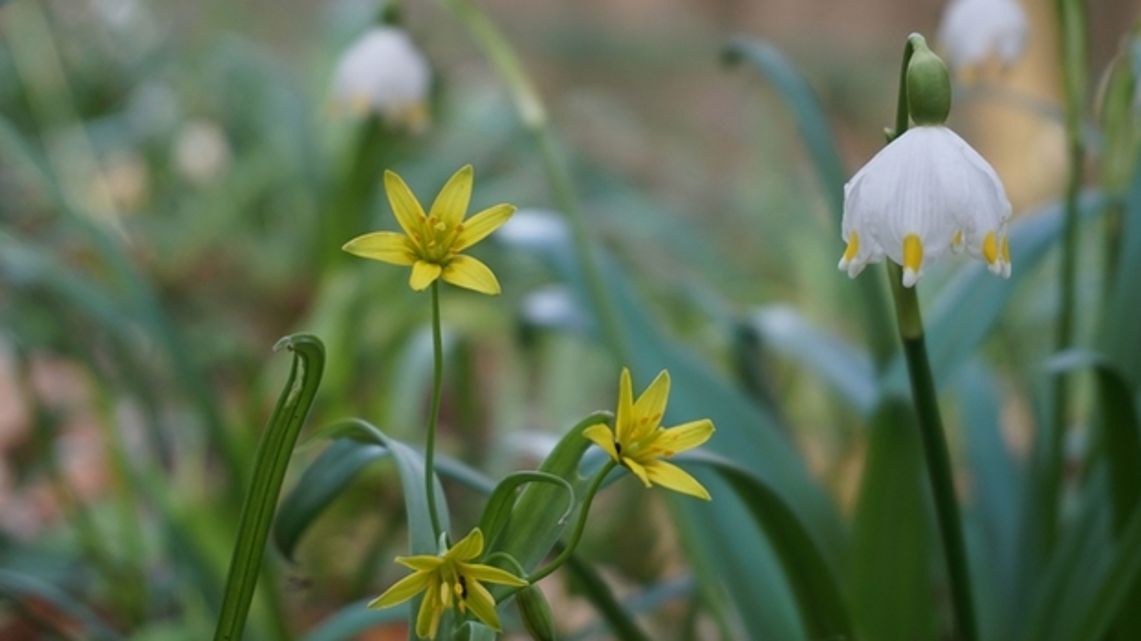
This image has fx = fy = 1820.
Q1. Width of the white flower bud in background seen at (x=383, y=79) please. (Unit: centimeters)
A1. Roughly 2.0 cm.

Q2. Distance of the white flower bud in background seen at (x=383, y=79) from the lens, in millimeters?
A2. Roughly 391 mm.

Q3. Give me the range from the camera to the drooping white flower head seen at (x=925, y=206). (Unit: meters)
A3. Roughly 0.249 m.

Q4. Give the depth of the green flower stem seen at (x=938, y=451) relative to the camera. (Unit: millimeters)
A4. Roughly 270 mm.

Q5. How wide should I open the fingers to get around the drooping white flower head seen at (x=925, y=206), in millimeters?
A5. Roughly 23 mm.

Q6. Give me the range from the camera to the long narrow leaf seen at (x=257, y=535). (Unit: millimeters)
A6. Roughly 264 mm.

